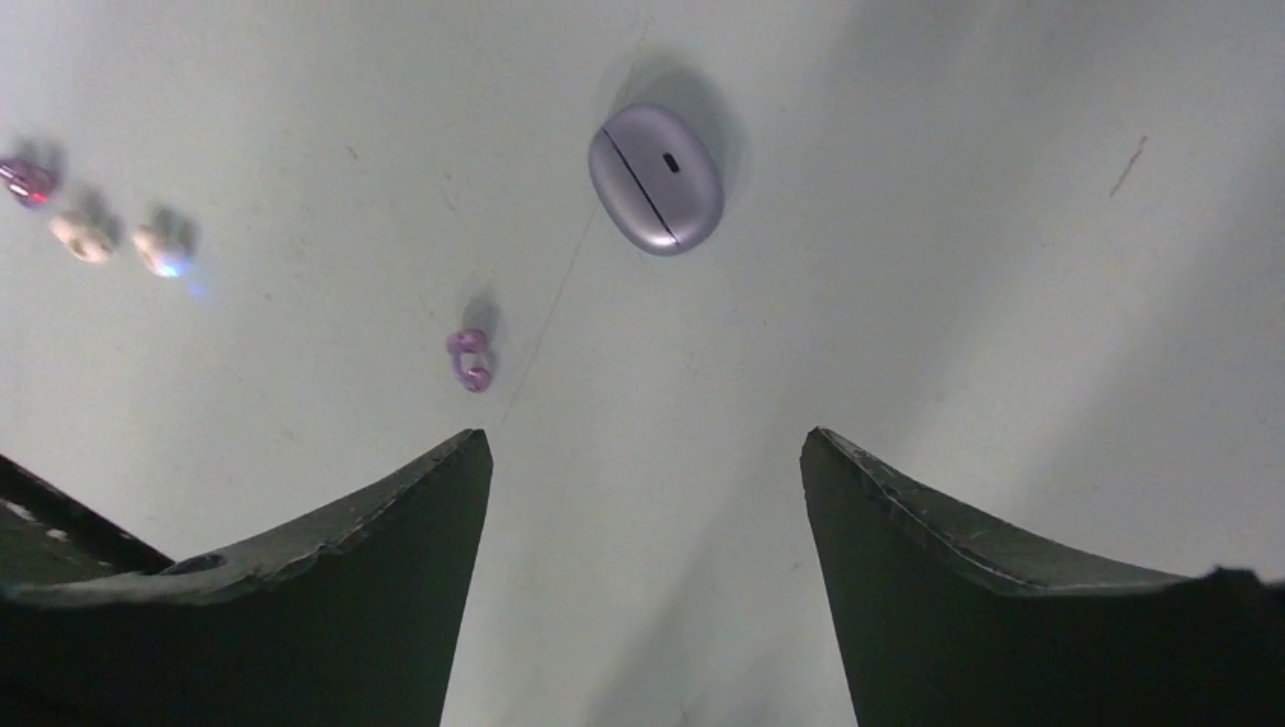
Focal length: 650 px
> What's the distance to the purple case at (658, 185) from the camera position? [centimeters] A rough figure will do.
26
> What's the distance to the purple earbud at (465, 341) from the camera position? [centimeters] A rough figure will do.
30
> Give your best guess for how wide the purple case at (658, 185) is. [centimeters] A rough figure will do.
5
